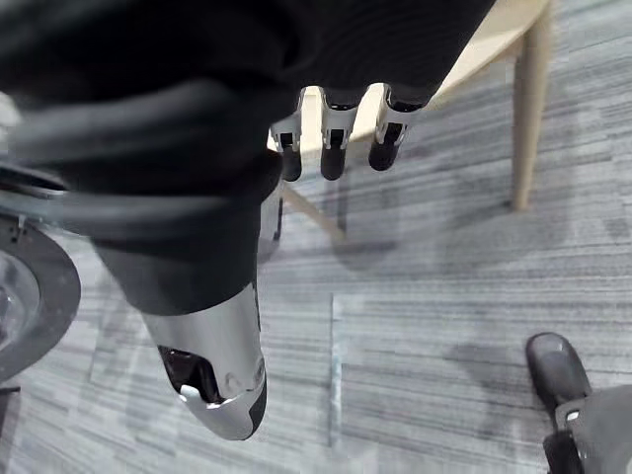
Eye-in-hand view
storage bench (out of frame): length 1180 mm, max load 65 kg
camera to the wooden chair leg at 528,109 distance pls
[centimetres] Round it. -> Looks like 33 centimetres.
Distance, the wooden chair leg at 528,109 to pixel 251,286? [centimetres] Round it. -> 40 centimetres
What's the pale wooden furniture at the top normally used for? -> sitting on
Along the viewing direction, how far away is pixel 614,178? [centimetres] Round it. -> 50 centimetres, roughly.
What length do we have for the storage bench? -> The storage bench is listed as 1180 mm long.
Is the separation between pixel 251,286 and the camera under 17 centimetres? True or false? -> True
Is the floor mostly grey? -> Yes, the floor is a streaky grey.
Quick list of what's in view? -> black and silver robot fingers, pale wooden furniture with legs, grey streaked floor
